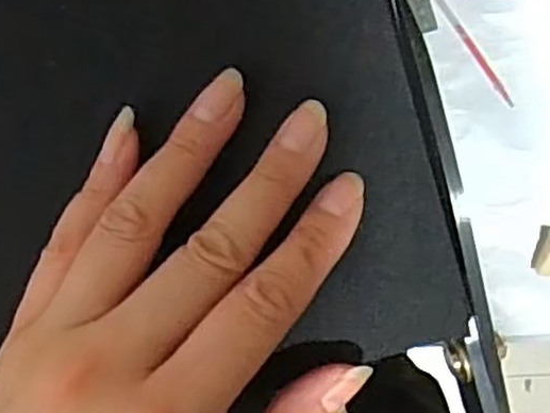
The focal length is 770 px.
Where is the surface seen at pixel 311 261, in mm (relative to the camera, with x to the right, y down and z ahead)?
(10, 15, 208)

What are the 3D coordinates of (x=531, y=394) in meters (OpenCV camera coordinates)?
(0.436, 0.320, 1.281)

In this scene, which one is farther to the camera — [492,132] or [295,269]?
[492,132]

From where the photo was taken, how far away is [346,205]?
217 mm

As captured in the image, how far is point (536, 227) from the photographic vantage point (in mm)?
557

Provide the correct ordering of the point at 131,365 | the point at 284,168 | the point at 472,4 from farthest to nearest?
the point at 472,4, the point at 284,168, the point at 131,365

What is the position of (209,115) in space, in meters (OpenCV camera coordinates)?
(-0.019, -0.026, 0.217)

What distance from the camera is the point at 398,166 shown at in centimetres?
22.8

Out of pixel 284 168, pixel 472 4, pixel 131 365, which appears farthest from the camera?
pixel 472 4

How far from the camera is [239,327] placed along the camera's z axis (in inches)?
7.69

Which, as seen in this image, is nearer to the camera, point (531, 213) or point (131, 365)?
point (131, 365)

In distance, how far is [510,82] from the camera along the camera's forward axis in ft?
1.787

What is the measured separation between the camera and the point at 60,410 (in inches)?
7.42

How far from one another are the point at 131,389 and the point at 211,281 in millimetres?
34

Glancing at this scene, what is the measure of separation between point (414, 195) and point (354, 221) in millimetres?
23

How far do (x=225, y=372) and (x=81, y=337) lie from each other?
1.50 inches

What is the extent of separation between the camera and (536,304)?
55.2cm

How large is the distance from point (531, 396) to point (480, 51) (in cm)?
90.1

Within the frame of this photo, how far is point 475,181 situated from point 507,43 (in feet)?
0.334

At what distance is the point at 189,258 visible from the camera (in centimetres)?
20.6

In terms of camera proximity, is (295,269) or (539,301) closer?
(295,269)

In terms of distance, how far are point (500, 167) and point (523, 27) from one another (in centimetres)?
10.2

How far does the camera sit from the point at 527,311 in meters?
0.554
